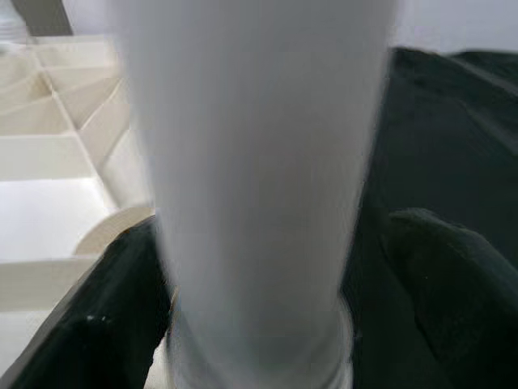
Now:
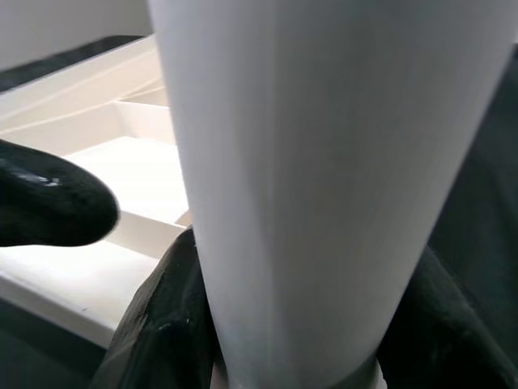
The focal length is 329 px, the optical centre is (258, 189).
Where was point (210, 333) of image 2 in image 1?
on the gripper
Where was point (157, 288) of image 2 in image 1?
on the gripper
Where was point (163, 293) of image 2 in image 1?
on the gripper
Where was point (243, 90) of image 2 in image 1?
out of view
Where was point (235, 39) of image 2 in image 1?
out of view
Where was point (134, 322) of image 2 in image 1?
on the gripper
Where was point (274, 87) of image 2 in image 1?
out of view
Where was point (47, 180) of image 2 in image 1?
out of view
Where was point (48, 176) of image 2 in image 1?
out of view
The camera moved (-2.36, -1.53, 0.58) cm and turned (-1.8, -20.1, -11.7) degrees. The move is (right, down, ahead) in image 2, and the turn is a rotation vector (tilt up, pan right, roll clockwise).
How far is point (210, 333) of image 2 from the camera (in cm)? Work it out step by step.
Same point in image 1: it moves with the camera, so can't triangulate
Depth ~ 6.4 cm
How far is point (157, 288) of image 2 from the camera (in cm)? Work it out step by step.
Same point in image 1: it moves with the camera, so can't triangulate
Depth ~ 6.1 cm
